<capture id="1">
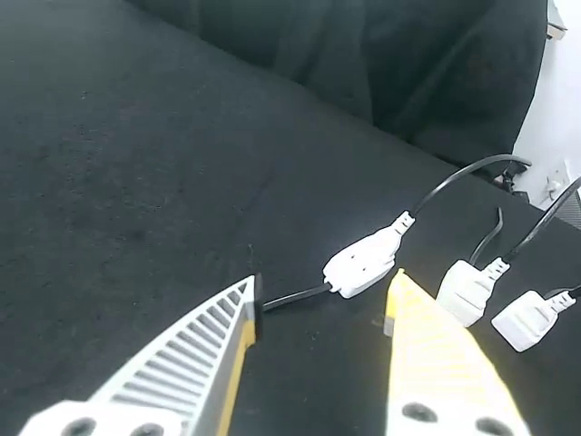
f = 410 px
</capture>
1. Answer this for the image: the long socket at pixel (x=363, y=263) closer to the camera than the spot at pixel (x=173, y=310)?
No
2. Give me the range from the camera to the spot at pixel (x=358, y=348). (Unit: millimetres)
About 266 millimeters
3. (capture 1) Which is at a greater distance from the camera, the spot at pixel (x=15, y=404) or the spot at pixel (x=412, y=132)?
The spot at pixel (x=412, y=132)
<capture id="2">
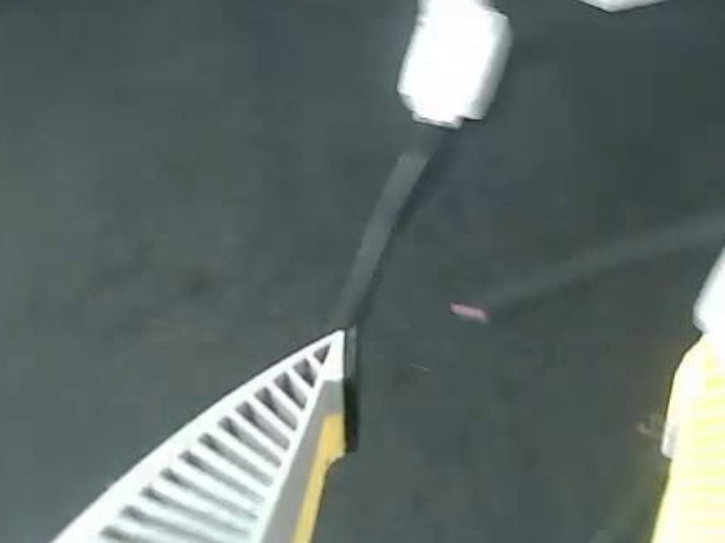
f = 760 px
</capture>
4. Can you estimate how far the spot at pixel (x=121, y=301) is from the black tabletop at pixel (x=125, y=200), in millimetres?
About 51 millimeters
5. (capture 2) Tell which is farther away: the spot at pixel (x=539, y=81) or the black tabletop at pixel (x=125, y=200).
The black tabletop at pixel (x=125, y=200)
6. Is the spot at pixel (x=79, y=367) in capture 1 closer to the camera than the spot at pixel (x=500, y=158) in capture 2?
Yes
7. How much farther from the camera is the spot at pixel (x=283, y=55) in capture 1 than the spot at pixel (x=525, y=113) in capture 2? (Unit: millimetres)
158 millimeters
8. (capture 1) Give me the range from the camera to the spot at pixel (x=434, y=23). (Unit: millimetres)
About 422 millimeters
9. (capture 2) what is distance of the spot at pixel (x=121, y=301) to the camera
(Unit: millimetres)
About 358 millimeters
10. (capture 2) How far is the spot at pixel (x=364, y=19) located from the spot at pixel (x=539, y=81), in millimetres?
About 93 millimeters
